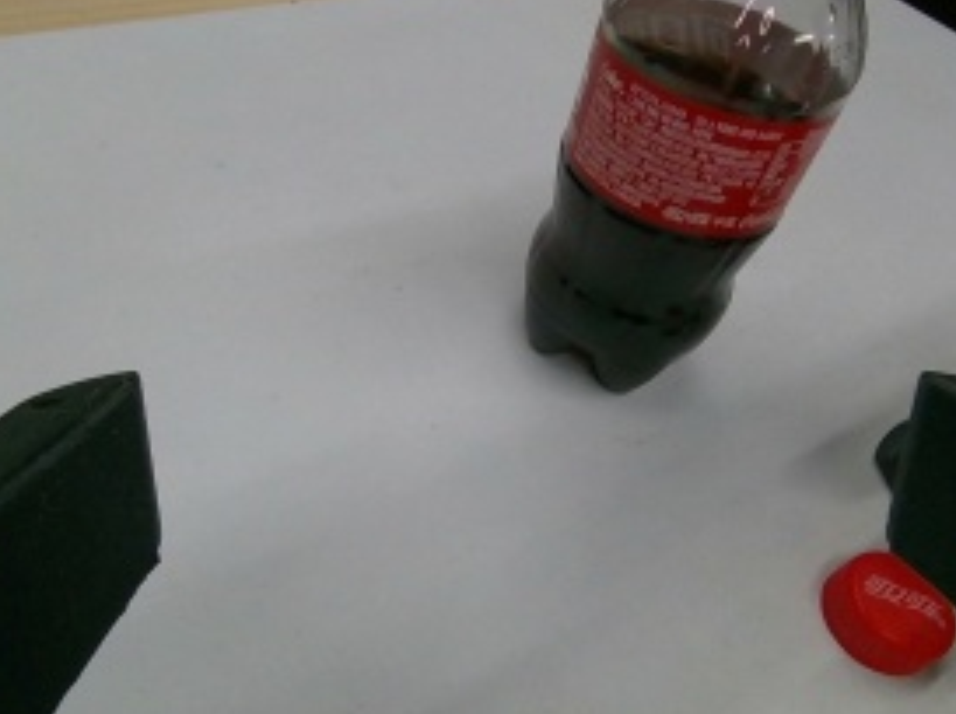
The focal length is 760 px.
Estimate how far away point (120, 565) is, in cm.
8.1
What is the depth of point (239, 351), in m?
0.222
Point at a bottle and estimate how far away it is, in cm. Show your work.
Location: (677, 166)
Edges: (564, 130), (788, 199)
Size in the image = √((788 − 564)² + (199 − 130)²) = 234 px
Actual size ≈ 5.9 cm
Depth = focal length × actual size ÷ size in the image = 760 × 5.9 ÷ 234 = 19.2 cm
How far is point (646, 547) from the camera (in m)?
0.206
